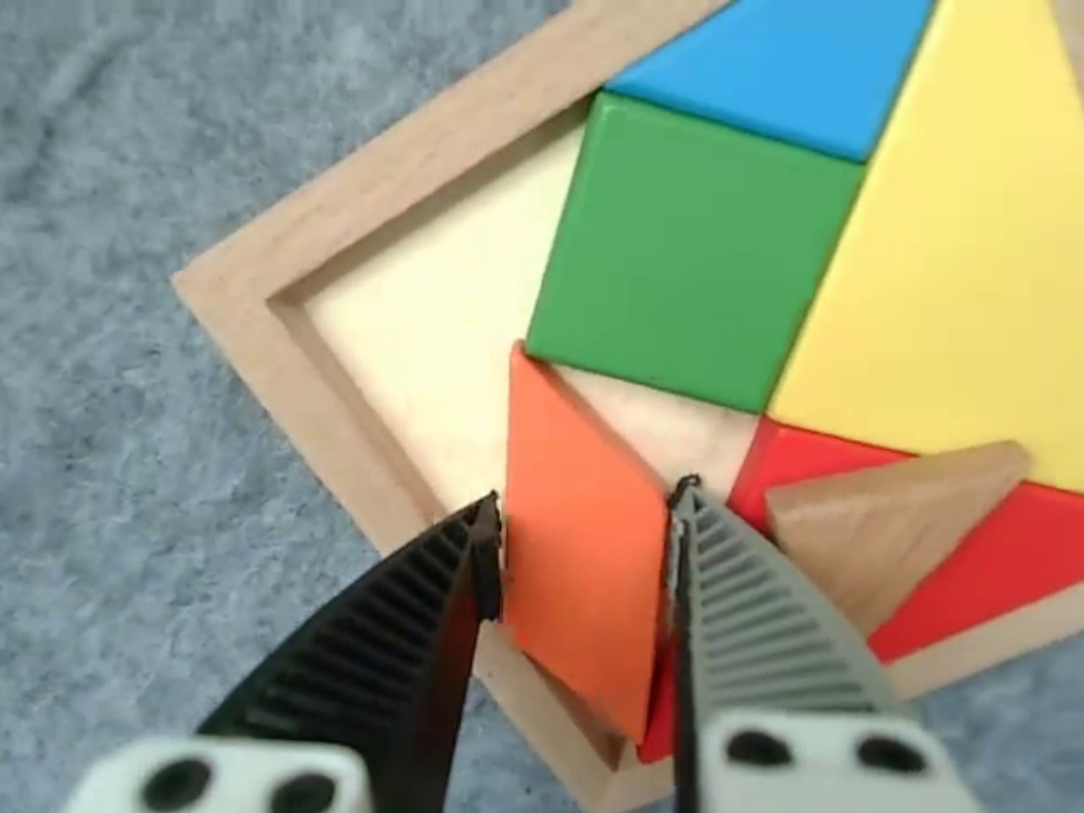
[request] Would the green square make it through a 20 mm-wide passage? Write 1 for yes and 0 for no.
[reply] 0
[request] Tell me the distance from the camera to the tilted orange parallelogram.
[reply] The depth is 118 mm.
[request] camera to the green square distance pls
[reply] It's 99 mm away.
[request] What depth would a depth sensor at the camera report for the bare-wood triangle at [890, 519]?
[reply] Looks like 107 mm.
